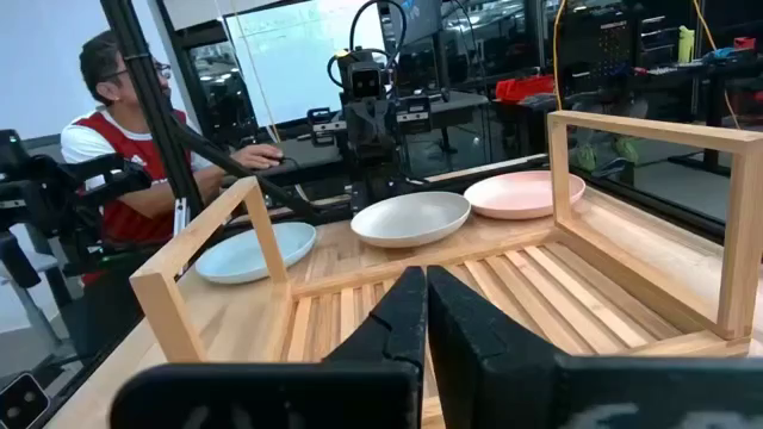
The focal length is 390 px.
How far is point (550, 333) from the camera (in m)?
0.351
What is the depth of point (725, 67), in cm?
234.3
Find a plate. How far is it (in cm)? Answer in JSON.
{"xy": [411, 219], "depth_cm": 67.7}
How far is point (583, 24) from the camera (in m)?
2.076
